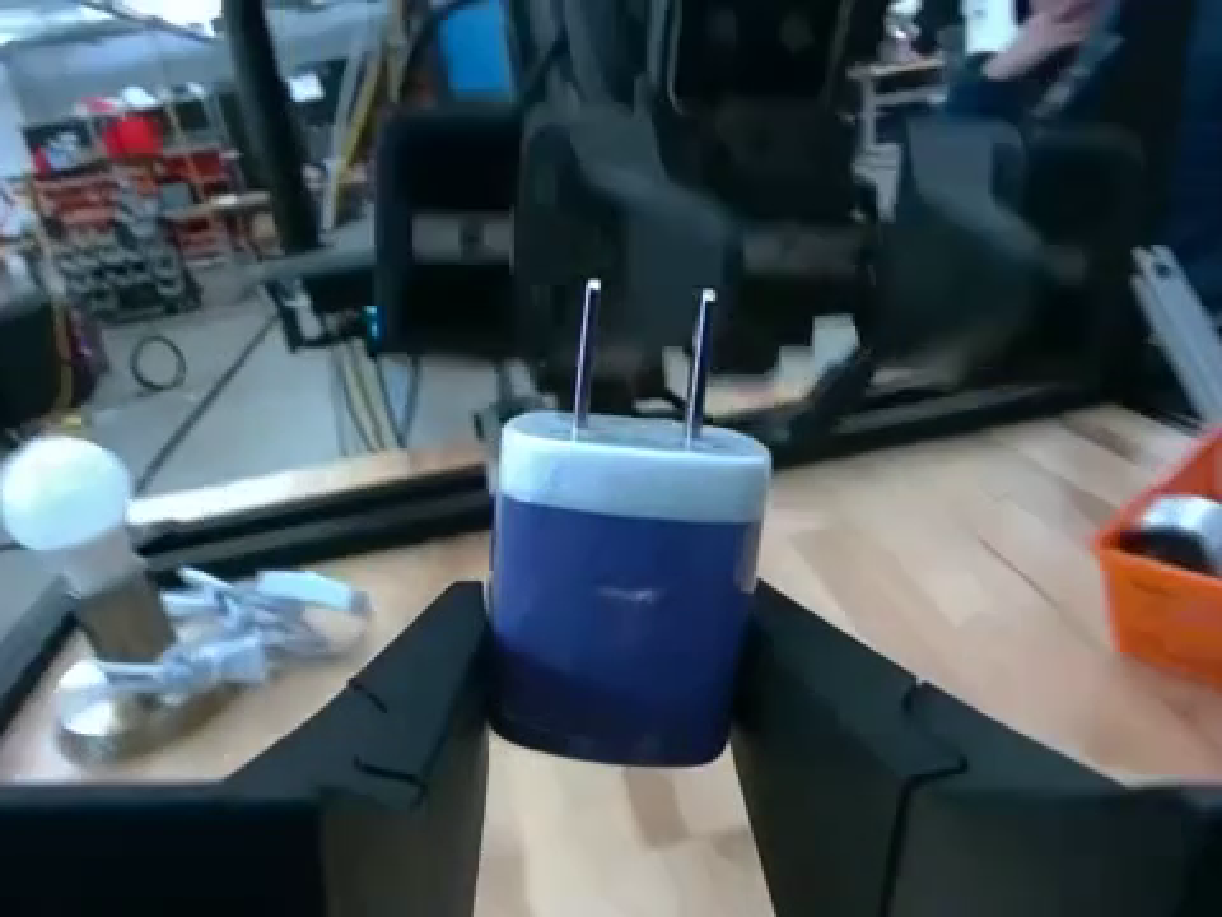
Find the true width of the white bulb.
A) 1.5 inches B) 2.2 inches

B) 2.2 inches

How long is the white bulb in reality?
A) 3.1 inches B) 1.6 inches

A) 3.1 inches

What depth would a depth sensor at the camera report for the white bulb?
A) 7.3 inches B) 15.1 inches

B) 15.1 inches

